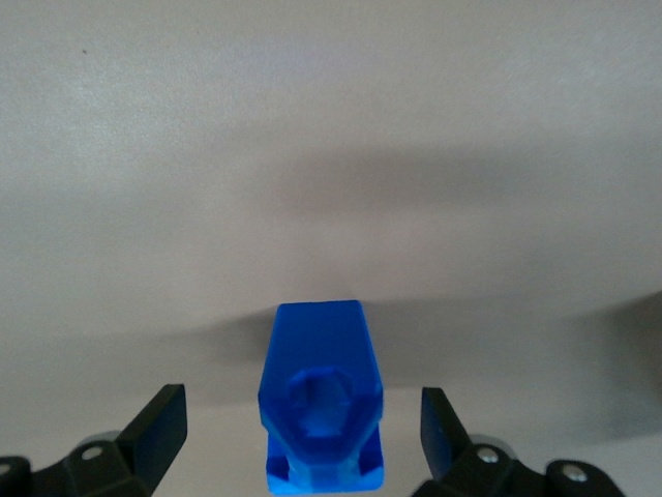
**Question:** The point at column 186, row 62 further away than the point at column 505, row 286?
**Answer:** no

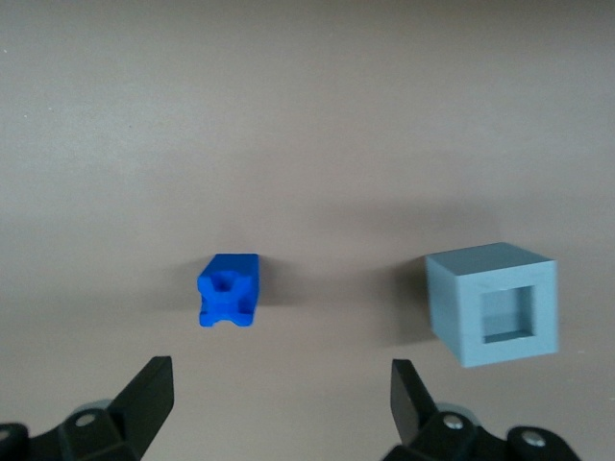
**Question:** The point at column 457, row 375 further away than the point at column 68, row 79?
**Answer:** yes

